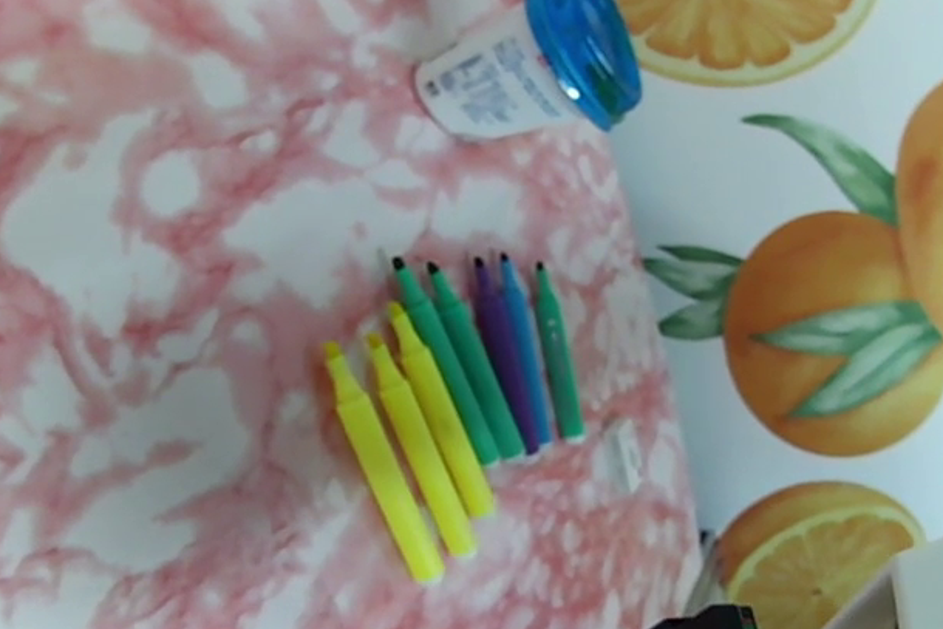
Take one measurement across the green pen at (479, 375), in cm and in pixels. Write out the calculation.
True size: about 11.6 cm
Endpoints: (433, 263), (514, 458)
Apparent size = sqrt((514 - 433)^2 + (458 - 263)^2) = 211 px
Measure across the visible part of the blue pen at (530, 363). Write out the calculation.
True size: about 11.8 cm
Endpoints: (504, 253), (549, 443)
Apparent size = sqrt((549 - 504)^2 + (443 - 253)^2) = 195 px
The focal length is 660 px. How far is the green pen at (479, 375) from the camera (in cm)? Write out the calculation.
Distance from the camera = focal length * true size / apparent size = 660 * 11.6 / 211 = 36.3 cm
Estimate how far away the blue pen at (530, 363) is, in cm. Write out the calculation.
Distance from the camera = focal length * true size / apparent size = 660 * 11.8 / 195 = 39.9 cm
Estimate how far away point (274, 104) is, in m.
0.267
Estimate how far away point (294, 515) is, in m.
0.256
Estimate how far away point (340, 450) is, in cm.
28.1
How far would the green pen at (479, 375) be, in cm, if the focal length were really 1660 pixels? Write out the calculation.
Distance from the camera = focal length * true size / apparent size = 1660 * 11.6 / 211 = 91.3 cm
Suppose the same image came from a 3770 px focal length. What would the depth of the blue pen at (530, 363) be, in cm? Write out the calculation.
Distance from the camera = focal length * true size / apparent size = 3770 * 11.8 / 195 = 228.1 cm
